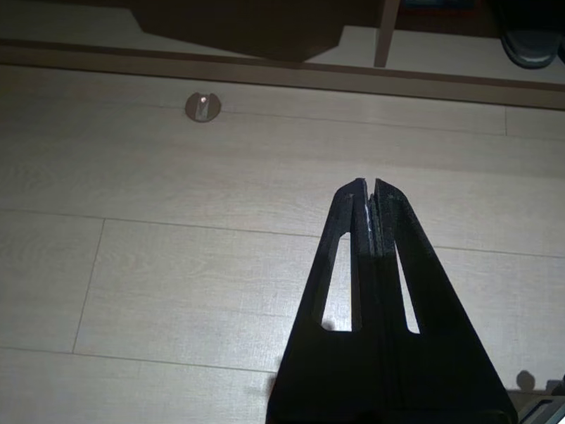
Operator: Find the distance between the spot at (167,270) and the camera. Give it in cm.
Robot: 69.0
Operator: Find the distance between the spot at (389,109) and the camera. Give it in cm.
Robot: 74.2
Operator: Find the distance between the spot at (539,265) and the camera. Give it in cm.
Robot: 64.8
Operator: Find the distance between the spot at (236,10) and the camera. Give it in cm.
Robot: 73.2
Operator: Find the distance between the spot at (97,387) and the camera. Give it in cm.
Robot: 64.8
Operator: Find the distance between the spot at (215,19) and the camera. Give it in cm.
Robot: 73.0
